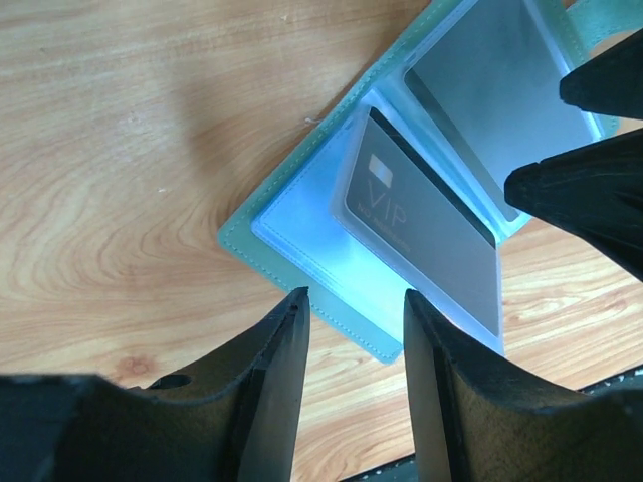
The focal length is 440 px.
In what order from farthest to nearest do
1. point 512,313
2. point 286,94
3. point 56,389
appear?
point 512,313, point 286,94, point 56,389

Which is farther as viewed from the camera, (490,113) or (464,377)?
(490,113)

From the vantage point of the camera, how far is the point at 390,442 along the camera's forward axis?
0.242 meters

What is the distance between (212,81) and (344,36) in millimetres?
49

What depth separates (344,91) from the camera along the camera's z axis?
162 millimetres

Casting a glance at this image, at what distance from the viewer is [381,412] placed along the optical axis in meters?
0.231

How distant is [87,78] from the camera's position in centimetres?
14.4

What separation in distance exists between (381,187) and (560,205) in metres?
0.056

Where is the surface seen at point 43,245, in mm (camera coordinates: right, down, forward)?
(-98, 2, 162)

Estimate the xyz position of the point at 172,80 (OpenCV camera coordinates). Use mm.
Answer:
(-49, -53, 149)

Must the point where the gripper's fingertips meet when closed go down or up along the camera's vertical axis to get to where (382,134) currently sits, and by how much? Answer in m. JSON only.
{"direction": "up", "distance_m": 0.057}

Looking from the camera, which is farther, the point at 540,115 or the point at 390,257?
the point at 540,115

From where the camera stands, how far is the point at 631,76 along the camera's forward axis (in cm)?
13.2

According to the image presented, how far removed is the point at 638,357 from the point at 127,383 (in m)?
0.300

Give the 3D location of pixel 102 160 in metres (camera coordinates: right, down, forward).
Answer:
(-0.074, -0.028, 0.155)

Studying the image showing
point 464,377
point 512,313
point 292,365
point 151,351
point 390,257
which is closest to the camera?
point 464,377

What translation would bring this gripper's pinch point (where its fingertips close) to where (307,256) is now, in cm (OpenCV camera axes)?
(-1.7, -1.2, 3.2)

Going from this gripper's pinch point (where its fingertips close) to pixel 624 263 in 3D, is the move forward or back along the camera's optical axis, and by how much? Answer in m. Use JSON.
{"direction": "back", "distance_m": 0.025}

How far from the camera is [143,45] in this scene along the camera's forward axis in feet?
0.472

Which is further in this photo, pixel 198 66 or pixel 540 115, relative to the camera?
pixel 540 115

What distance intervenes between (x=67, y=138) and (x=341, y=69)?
9.5cm

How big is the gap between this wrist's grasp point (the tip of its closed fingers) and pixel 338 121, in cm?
6.5

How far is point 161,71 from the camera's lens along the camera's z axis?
148 mm

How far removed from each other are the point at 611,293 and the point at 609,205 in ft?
0.514

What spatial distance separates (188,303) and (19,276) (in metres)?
0.058

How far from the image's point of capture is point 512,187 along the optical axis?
0.137 metres

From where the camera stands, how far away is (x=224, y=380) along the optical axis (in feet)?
0.243
